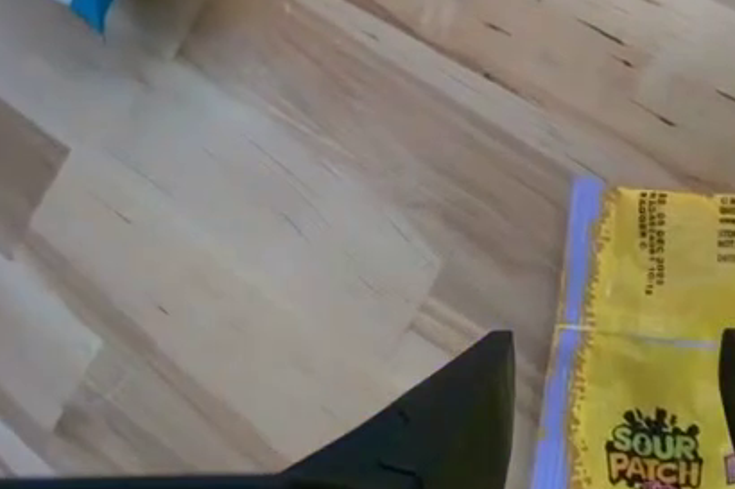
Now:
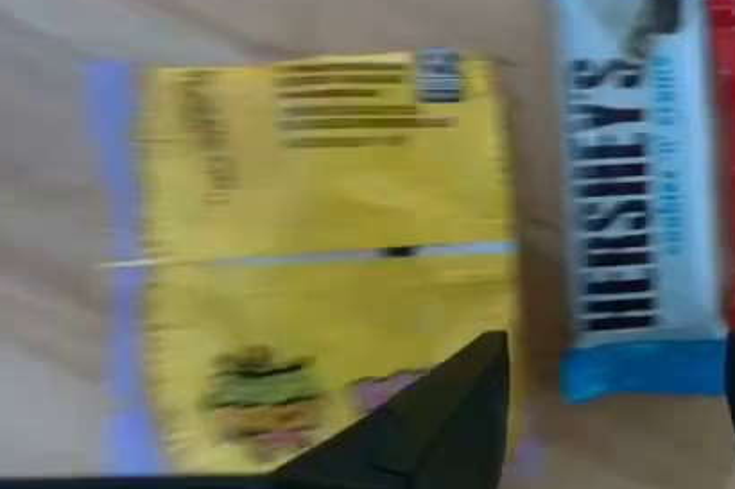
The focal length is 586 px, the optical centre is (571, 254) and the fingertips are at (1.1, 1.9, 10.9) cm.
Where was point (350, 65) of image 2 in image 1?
out of view
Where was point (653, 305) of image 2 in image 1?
out of view
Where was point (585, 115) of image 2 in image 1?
out of view
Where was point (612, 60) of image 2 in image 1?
out of view
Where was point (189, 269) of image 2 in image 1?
[617, 339]
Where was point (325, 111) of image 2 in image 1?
out of view
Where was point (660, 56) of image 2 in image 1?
out of view
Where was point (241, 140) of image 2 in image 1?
[672, 248]
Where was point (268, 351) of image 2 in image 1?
[665, 416]
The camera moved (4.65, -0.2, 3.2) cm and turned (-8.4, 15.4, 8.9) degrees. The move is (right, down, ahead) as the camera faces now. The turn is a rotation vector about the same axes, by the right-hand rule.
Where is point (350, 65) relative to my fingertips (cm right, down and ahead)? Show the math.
Match in image 1: out of view, so can't triangulate
Estimated depth ≈ 10.6 cm
Right of the camera = (x − centre x) × depth ÷ focal length = (350 − 571) × 10.6 ÷ 586 = -4.0 cm
Down from the camera = (y − centre y) × depth ÷ focal length = (65 − 254) × 10.6 ÷ 586 = -3.4 cm
Offset = (right, down, depth) − fingertips = (-4.0, -3.4, 10.6) − (1.1, 1.9, 10.9) = (-5.1, -5.3, -0.3) cm
Between the fingers? no
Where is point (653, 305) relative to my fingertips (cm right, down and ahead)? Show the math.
Match in image 1: out of view, so can't triangulate
Estimated depth ≈ 11.4 cm
Right of the camera = (x − centre x) × depth ÷ focal length = (653 − 571) × 11.4 ÷ 586 = 1.6 cm
Down from the camera = (y − centre y) × depth ÷ focal length = (305 − 254) × 11.4 ÷ 586 = 1.0 cm
Offset = (right, down, depth) − fingertips = (1.6, 1.0, 11.4) − (1.1, 1.9, 10.9) = (0.5, -0.9, 0.5) cm
Between the fingers? maybe
